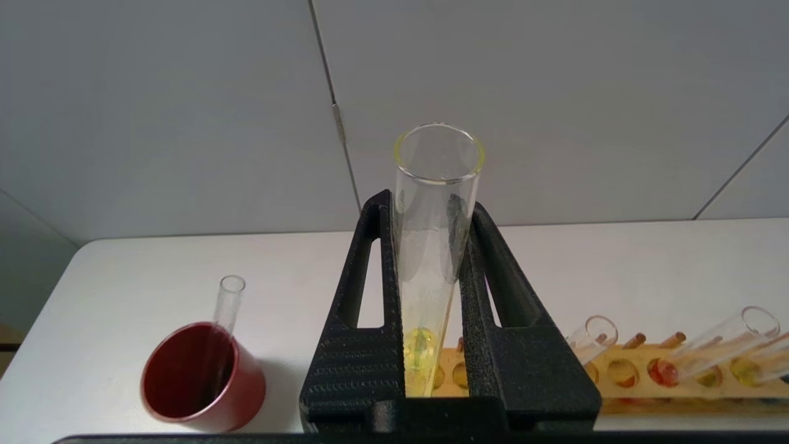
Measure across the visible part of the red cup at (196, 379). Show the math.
Physical span ≈ 11.0 cm
Edge pixels: (154, 351), (253, 416)
Span in the image = √((253 - 154)² + (416 - 351)²) = 118 px
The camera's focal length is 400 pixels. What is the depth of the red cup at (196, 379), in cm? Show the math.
Distance from the camera = focal length × physical span / span in the image = 400 × 11.0 / 118 = 37.3 cm
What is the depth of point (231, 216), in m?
0.496
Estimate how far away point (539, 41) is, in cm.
30.7
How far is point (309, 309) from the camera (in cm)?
46.1
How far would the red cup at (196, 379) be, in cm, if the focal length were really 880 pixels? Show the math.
Distance from the camera = focal length × physical span / span in the image = 880 × 11.0 / 118 = 82.0 cm
